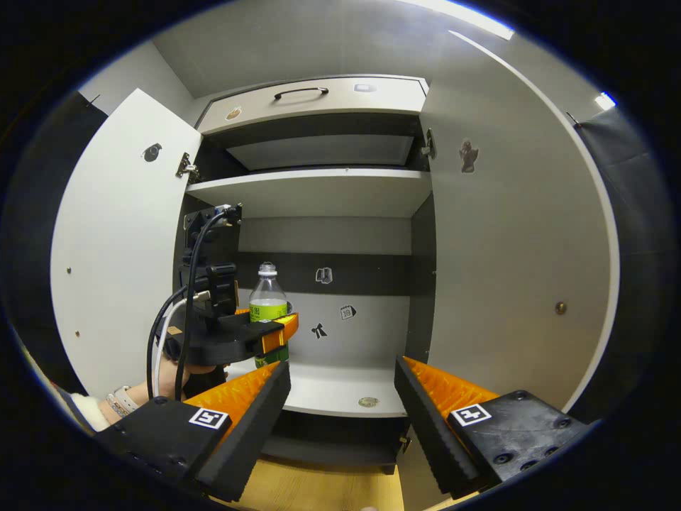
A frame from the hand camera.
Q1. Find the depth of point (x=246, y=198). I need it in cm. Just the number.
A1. 44.1

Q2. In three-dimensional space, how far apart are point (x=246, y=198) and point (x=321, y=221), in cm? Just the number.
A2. 21.1

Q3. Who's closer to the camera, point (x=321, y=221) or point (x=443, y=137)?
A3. point (x=443, y=137)

